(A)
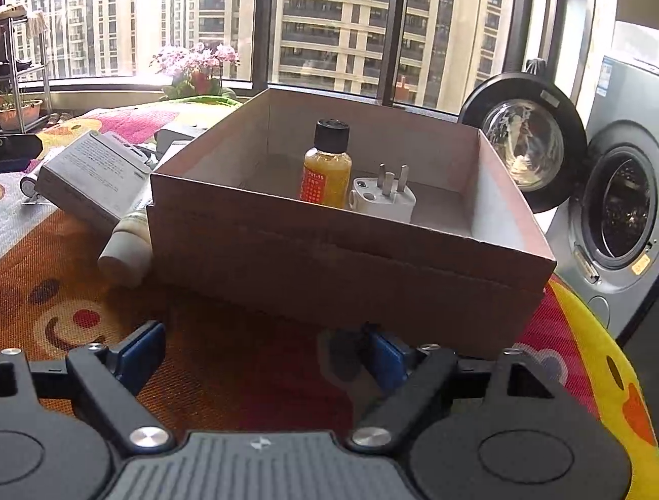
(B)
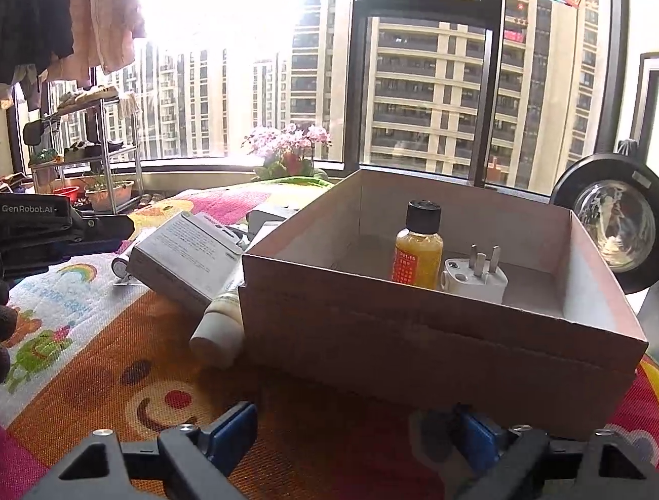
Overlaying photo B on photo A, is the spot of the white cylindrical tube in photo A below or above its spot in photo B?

above

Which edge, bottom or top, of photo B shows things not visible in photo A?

top

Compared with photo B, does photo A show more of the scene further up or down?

down

